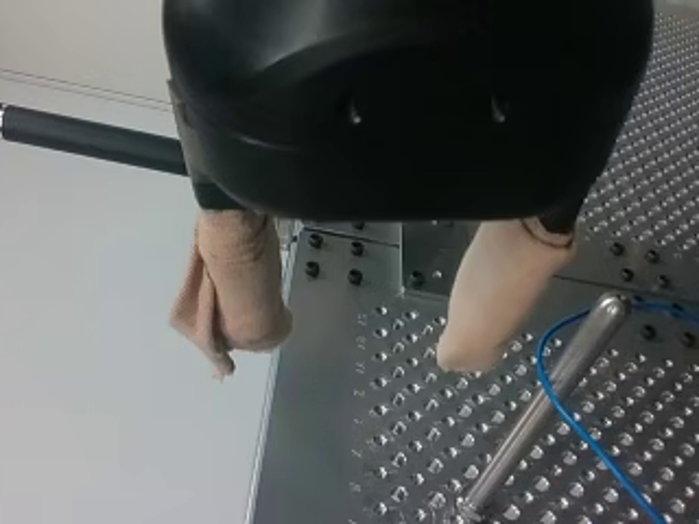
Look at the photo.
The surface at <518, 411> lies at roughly 16 in from the camera.
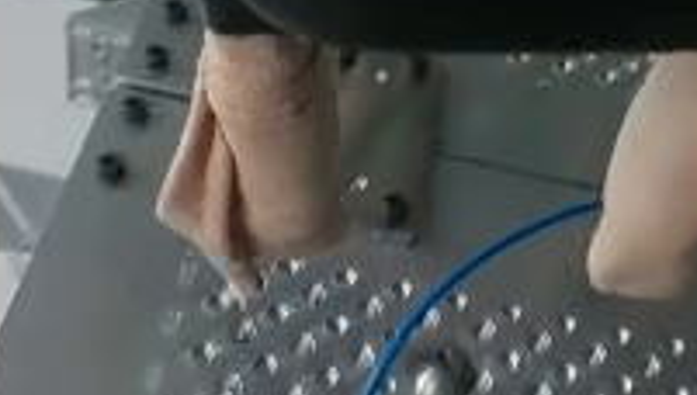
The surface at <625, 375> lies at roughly 14 in from the camera.
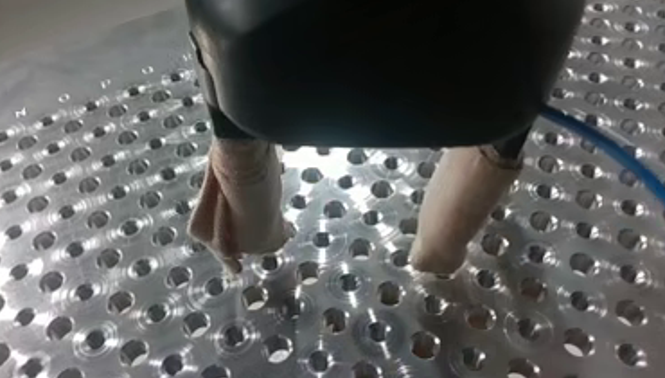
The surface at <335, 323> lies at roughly 7 in from the camera.
